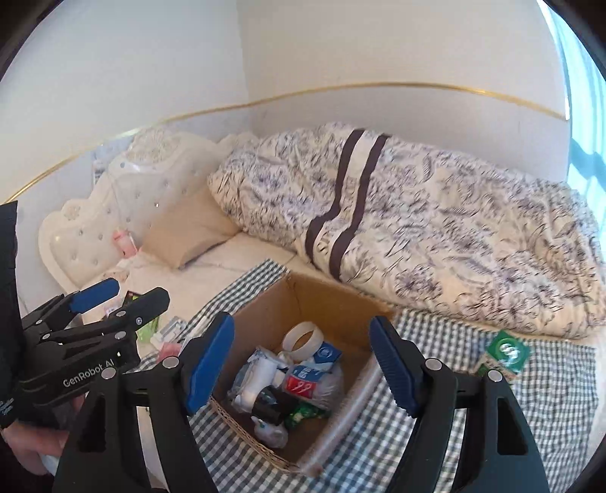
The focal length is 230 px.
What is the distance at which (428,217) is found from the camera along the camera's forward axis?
0.629m

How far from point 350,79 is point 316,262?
3.525 feet

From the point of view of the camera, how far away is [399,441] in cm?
26.0

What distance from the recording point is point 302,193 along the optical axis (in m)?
0.839

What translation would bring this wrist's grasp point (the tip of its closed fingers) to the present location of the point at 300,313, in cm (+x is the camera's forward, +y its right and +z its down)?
(37.4, -0.7, 9.2)

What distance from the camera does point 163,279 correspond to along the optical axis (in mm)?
728

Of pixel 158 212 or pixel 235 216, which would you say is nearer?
pixel 235 216

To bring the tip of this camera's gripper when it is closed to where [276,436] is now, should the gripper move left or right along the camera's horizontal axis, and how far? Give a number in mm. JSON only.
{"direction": "left", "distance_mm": 39}

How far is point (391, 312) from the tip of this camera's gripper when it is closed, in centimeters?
24.7

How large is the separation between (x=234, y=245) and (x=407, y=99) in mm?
1086

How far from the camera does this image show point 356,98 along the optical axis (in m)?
1.049

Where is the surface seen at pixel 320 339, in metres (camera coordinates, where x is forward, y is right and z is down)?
(0.420, 0.034, 0.159)

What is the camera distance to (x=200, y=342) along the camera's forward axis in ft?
0.290

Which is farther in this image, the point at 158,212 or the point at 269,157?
the point at 158,212

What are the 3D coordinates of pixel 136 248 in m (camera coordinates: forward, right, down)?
(0.964, -0.836, -0.033)

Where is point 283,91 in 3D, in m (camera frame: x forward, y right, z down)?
(1.267, -0.125, -1.073)

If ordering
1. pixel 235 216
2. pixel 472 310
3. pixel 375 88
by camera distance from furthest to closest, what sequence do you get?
pixel 375 88, pixel 235 216, pixel 472 310

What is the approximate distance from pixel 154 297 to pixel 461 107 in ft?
4.221

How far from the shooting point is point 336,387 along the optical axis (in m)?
0.324

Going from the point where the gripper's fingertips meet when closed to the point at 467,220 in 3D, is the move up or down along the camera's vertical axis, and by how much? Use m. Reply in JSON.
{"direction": "up", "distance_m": 0.137}

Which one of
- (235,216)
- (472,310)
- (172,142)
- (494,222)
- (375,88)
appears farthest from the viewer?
(172,142)

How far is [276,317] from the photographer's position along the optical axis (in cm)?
44.8

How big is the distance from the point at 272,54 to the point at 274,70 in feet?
0.447

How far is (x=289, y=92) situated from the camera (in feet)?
4.109

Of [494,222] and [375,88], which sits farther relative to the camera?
[375,88]

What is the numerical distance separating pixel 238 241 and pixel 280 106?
3.433 feet

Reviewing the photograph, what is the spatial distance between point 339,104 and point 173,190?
1.040 meters
